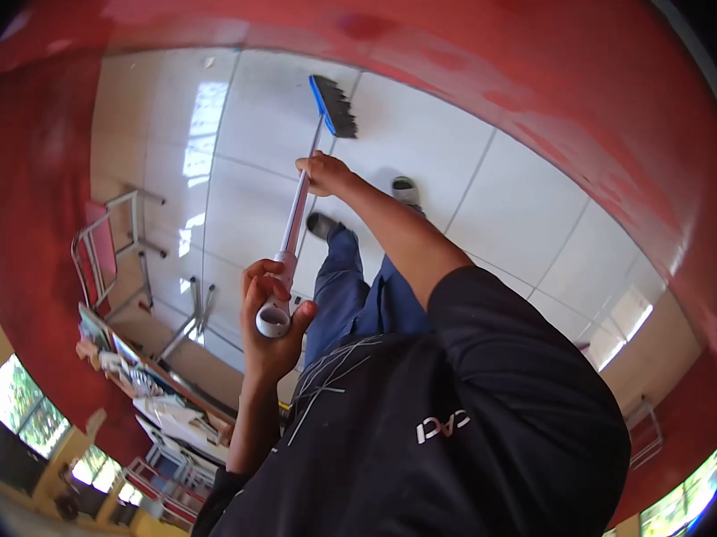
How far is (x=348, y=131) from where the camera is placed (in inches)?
41.58

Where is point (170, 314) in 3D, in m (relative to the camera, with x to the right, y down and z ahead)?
(-1.470, 0.352, 1.764)

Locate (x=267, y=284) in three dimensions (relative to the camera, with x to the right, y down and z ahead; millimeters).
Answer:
(-93, 16, 272)

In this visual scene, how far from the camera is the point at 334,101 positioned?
99.0 centimetres

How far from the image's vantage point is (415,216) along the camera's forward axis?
350mm

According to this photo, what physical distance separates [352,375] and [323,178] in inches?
13.04

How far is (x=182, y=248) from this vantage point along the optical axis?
3.512 m

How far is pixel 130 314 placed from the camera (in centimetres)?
172.7

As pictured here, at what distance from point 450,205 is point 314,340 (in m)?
0.837

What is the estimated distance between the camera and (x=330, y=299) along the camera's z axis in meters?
0.721

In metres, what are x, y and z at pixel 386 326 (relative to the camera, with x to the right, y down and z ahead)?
(0.050, 0.105, 0.488)

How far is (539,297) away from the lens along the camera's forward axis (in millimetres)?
1230

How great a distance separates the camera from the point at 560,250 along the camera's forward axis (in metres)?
1.108

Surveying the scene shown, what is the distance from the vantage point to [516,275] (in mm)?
1190

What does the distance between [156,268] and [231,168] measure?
1076mm
